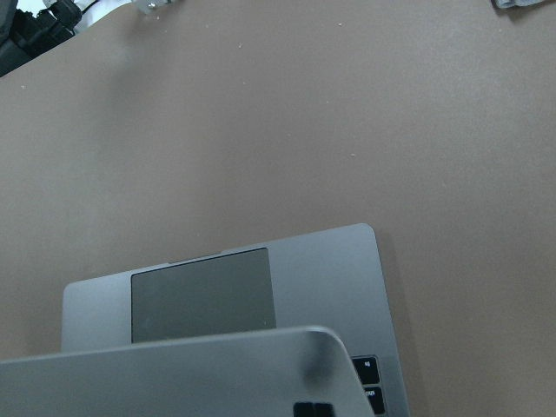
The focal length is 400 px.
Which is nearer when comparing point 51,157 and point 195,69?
point 195,69

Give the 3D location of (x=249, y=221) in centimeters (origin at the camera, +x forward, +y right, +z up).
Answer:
(35.4, -2.5, -1.2)

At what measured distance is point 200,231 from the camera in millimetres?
371

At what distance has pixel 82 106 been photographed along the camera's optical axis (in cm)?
48.0

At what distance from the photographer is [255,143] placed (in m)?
0.371

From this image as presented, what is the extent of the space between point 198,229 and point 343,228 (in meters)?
0.139

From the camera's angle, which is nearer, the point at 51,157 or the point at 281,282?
the point at 281,282

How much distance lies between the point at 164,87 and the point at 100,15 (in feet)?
0.595

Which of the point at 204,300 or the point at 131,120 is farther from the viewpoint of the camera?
the point at 131,120

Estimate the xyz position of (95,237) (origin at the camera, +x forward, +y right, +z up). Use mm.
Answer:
(421, -192, -32)

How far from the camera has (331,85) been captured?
1.164 ft

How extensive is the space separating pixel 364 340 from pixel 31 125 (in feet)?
1.578

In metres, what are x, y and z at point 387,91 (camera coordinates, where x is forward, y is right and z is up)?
(0.333, 0.091, 0.096)

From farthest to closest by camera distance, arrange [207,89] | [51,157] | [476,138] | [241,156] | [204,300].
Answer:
1. [51,157]
2. [207,89]
3. [241,156]
4. [204,300]
5. [476,138]

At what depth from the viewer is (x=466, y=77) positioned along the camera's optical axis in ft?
1.018

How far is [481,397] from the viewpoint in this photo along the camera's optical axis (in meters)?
0.258

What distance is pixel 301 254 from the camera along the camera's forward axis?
0.321m

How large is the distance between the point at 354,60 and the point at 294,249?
0.174m

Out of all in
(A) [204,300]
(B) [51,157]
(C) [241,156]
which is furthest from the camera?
(B) [51,157]

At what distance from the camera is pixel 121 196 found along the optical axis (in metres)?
0.420

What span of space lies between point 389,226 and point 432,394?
11.9 cm

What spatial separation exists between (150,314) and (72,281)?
117 millimetres

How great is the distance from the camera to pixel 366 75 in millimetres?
344
